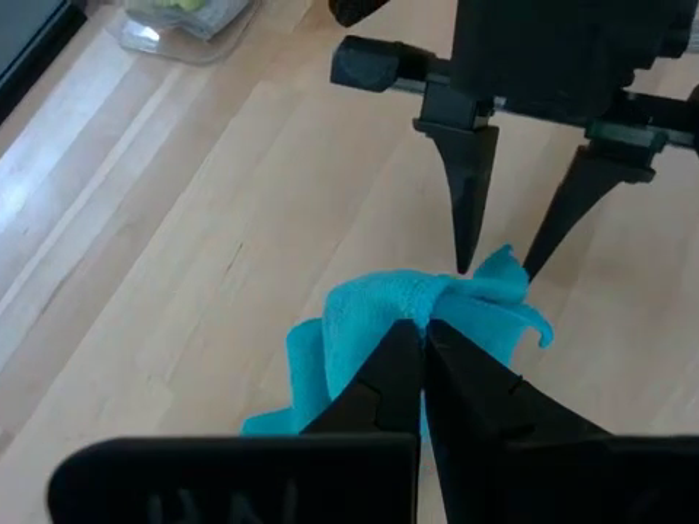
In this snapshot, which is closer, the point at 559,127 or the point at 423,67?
the point at 423,67

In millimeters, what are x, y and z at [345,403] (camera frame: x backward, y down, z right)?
(-67, 20, 0)

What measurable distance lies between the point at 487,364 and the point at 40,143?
19.37 inches

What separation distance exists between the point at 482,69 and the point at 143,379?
285 millimetres

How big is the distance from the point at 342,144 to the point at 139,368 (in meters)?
0.21

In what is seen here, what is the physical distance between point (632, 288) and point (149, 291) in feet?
1.03

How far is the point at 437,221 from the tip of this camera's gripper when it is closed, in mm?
204

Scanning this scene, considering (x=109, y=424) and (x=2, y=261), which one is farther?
(x=2, y=261)

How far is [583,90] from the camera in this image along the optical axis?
0.445 feet

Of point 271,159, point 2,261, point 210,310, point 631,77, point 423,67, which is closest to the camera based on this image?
point 631,77

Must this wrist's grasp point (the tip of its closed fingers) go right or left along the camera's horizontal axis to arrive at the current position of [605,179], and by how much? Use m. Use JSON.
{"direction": "right", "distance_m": 0.085}

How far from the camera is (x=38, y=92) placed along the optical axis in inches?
18.59

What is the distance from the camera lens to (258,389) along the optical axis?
29.3 centimetres

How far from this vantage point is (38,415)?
1.088 feet

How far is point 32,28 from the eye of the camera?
19.08 inches

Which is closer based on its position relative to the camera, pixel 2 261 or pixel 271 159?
pixel 271 159

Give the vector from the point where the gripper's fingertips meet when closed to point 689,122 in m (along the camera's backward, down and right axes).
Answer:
(-0.061, -0.073, 0.112)

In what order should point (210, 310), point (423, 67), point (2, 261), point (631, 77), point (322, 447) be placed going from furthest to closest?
point (2, 261) → point (210, 310) → point (423, 67) → point (631, 77) → point (322, 447)

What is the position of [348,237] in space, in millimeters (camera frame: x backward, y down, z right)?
(-316, -16, 0)

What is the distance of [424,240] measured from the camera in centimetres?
30.0

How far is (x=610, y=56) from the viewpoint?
127mm

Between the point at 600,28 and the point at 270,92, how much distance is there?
30.4 centimetres

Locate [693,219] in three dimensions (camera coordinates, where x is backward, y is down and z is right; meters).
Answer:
(-0.259, -0.025, 0.197)

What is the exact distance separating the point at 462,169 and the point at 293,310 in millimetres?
149

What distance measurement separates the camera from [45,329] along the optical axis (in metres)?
0.36

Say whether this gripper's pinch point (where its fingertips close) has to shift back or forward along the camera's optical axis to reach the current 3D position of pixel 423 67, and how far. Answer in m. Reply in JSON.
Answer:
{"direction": "forward", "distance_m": 0.098}

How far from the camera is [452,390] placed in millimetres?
73
